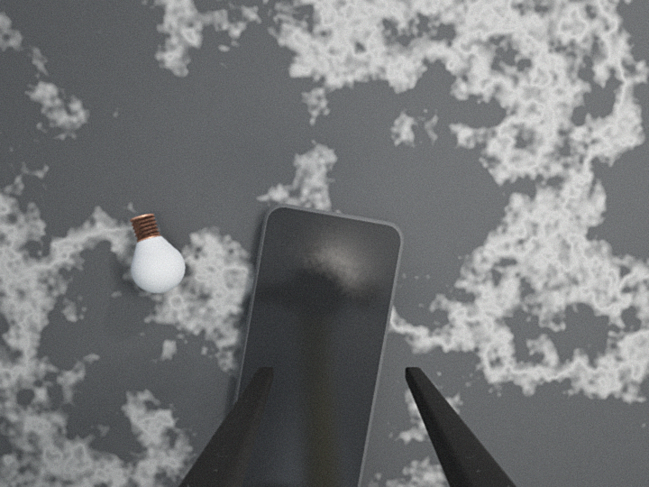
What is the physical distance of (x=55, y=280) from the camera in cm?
21.0

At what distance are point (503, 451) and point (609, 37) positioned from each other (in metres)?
0.233

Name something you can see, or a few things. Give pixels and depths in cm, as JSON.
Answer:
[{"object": "bulb", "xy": [154, 258], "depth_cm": 18.8}, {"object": "phone", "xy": [318, 343], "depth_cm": 20.7}]

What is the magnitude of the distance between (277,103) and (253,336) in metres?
0.123

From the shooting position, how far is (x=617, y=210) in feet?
0.714

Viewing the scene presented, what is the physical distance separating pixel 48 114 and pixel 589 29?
0.291 meters

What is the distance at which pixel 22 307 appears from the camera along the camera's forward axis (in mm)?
210

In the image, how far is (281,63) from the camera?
0.689 feet

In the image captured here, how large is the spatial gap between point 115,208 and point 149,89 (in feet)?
0.213

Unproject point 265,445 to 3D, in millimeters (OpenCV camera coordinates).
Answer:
(-31, 106, 208)

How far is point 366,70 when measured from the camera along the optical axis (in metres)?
0.211

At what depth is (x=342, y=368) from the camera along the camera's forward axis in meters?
0.208

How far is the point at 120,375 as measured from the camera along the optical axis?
8.39 inches

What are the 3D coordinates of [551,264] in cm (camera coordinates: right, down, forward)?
(12.4, 1.2, 21.8)

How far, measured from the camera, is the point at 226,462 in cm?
8.8
